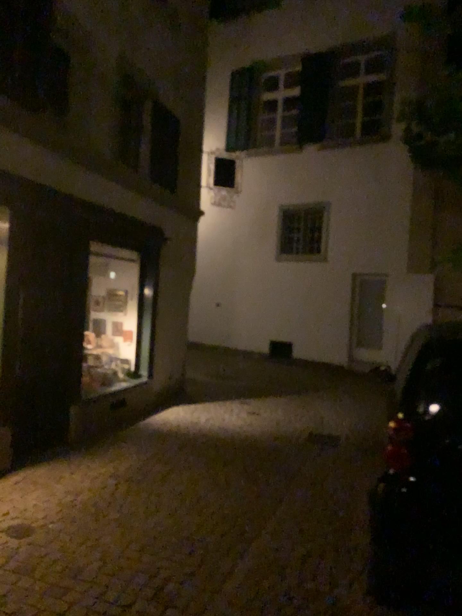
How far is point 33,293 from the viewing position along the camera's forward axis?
14.8 feet

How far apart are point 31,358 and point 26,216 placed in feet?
4.10

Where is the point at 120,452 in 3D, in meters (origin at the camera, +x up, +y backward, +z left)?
(-1.46, -4.91, 1.06)

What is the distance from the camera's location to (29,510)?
353 cm

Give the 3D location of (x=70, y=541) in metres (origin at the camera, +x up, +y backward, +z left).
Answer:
(-1.50, -3.17, 1.00)

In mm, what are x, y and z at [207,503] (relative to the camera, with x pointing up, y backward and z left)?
(-1580, -3965, 181)

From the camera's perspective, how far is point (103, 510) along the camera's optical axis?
3643 mm

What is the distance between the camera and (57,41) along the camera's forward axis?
14.3 ft

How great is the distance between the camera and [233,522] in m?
3.68

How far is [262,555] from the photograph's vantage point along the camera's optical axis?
10.6 ft

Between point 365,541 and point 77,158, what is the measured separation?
406 cm

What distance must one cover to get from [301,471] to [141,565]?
7.12 feet

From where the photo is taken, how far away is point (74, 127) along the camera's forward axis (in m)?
4.74

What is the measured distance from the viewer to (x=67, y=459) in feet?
15.0

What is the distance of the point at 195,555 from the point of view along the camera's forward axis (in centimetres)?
317
